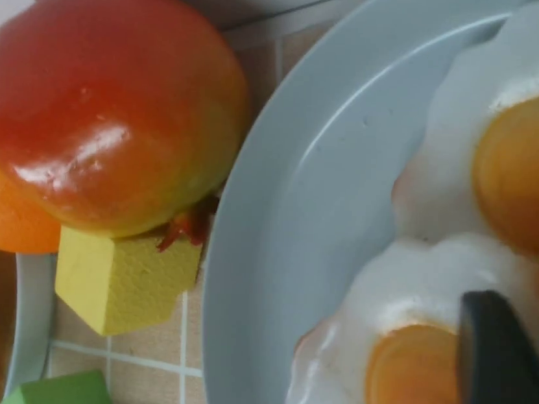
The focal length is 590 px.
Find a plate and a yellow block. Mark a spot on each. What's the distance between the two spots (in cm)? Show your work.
Plate: at (303, 227), depth ≈ 18.1 cm
Yellow block: at (122, 281), depth ≈ 19.3 cm
Offset in the image plane ≈ 6.2 cm
Depth offset = 19.3 - 18.1 = 1.2 cm
Distance = √(offset in the image plane² + depth offset²) = √(6.2² + 1.2²) = 6.3 cm
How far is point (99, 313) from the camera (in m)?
0.195
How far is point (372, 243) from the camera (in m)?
0.165
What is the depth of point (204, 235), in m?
0.196
